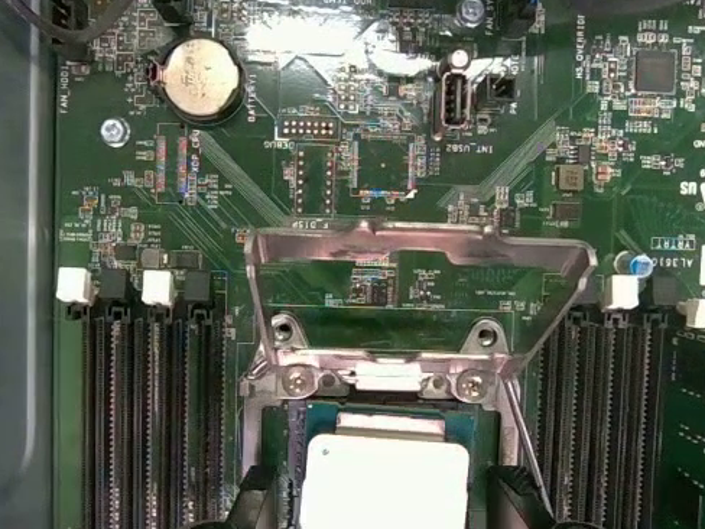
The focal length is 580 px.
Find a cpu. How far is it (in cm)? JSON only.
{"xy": [383, 509], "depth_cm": 15.2}
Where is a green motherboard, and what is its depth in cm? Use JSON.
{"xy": [367, 127], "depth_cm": 15.7}
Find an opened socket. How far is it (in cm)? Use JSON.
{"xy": [383, 383], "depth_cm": 15.4}
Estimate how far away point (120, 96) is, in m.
0.15
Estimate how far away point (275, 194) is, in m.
0.16
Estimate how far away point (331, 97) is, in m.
0.16
